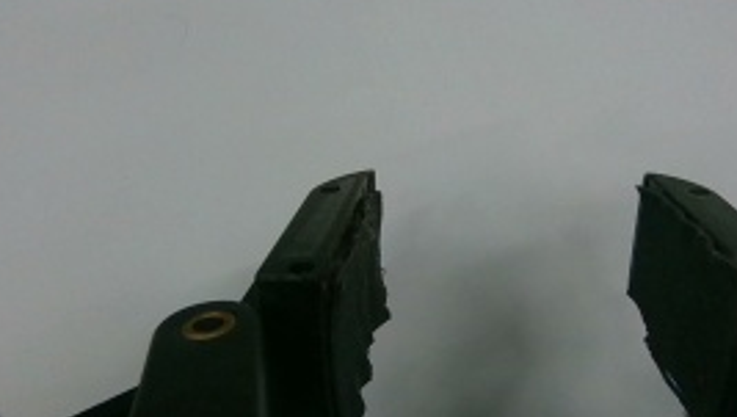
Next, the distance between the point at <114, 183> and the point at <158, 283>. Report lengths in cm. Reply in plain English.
Best guess: 3.5 cm.
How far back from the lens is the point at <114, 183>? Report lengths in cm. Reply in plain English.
17.0 cm or so.
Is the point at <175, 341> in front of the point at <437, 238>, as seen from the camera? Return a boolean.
True
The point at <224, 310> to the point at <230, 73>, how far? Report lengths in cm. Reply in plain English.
roughly 12.4 cm
